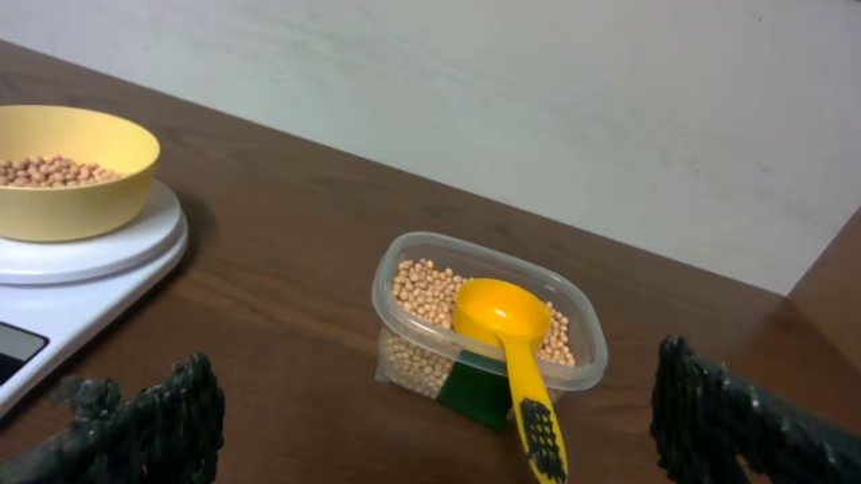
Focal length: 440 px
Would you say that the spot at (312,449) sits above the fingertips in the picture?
No.
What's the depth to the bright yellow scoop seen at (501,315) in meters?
0.306 meters.
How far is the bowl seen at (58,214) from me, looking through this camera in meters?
0.246 meters.
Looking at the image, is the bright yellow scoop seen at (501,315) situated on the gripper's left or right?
Right.
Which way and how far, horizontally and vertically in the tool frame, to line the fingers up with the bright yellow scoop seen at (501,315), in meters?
Right 0.051 meters, down 0.104 meters.
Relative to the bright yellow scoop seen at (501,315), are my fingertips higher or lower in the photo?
Lower.
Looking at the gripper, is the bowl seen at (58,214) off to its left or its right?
Left.
